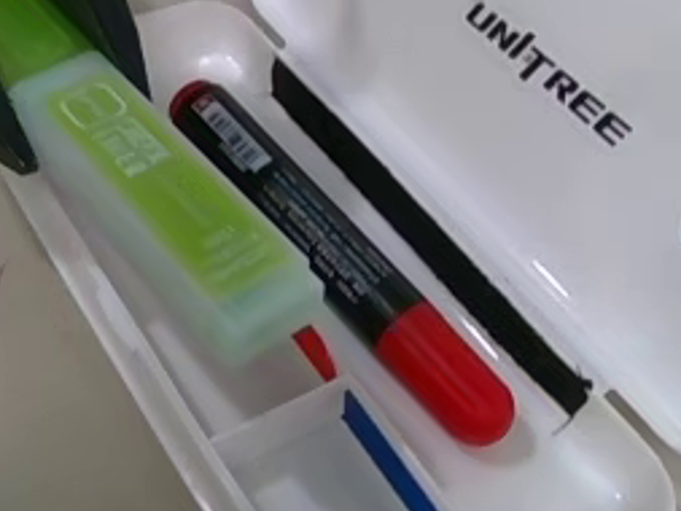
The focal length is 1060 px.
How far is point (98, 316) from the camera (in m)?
0.240
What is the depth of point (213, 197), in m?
0.217
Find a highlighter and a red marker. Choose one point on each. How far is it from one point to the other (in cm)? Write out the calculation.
Highlighter: pixel (144, 184), depth ≈ 22.0 cm
Red marker: pixel (329, 248), depth ≈ 25.0 cm
Gap across the image ≈ 4.4 cm
Depth gap = 25.0 - 22.0 = 3.0 cm
Straight-line distance = √(gap across the image² + depth gap²) = √(4.4² + 3.0²) = 5.3 cm
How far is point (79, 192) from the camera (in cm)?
22.9
